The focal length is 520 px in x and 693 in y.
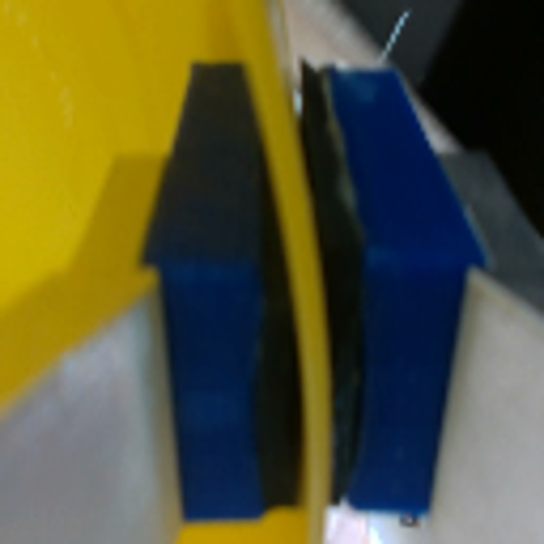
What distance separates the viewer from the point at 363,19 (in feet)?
1.968

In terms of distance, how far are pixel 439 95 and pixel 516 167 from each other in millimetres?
125

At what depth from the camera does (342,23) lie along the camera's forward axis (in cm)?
59.8

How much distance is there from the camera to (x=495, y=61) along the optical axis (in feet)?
2.075

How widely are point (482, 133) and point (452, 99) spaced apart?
0.168 ft

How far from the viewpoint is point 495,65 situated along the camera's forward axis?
0.634m

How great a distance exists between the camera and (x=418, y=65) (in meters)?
0.621

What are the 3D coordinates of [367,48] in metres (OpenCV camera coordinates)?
(0.110, -0.192, 0.610)

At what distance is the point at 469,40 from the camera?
623mm

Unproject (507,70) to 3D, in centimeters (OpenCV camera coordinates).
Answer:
(28.2, -18.0, 63.6)

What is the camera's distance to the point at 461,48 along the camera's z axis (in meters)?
0.624

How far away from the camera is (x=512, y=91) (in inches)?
25.29

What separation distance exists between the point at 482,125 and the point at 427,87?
0.081 m

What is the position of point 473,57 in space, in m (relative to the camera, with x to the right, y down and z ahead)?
(0.239, -0.190, 0.629)

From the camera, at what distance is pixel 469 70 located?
2.071ft
